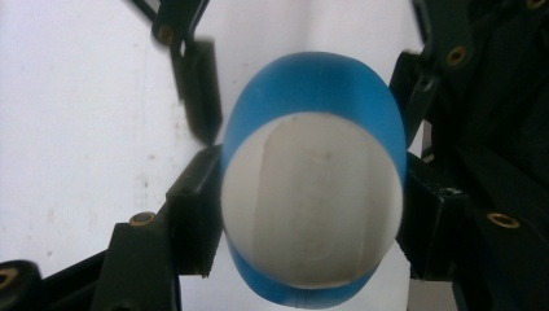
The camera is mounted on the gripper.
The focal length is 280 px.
What's the z-distance of the blue bottle near <311, 195> from the camera in mm?
The blue bottle near <311, 195> appears at a camera distance of 68 mm.
The spot at pixel <408, 248> nearer to the lens than the spot at pixel <113, 264>? (yes/no)
No.
How far would I have to move to get from the spot at pixel <185, 223> to the blue bottle near <311, 195> in a straight line in mm?
Measured in 3D, the distance from the spot at pixel <185, 223> to the blue bottle near <311, 195> is 35 mm.
Guess how far the spot at pixel <92, 215> is from the lens. Report lengths in mm.
From the lens, the spot at pixel <92, 215> is about 319 mm away.
How far back from the lens is the spot at pixel <185, 223> in mm?
The spot at pixel <185, 223> lies at roughly 75 mm from the camera.
How much further from the lens than the spot at pixel <286, 298> is the spot at pixel <497, 176> in mm?
Seen from the camera, the spot at pixel <497, 176> lies further off than the spot at pixel <286, 298> by about 286 mm.
Tell me how far into the scene the spot at pixel <34, 83> sits, measured from the camera. Report lengths in mm.
Measured from the camera, the spot at pixel <34, 83> is 320 mm away.
